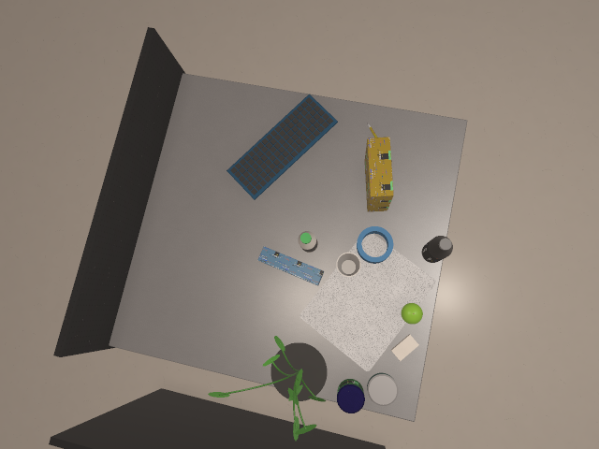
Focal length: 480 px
How far does the camera sit from the bottle at pixel (308, 241) (feet)? Digits only.
Answer: 4.3
How far does the camera sit from the block at pixel (404, 347) (feet)? Digits only.
Answer: 4.4
How far does the camera sit from the point at (379, 373) (feet)? Digits only.
Answer: 4.4
How far does the camera sit from the can at pixel (350, 396) (feet)? Digits only.
Answer: 4.1
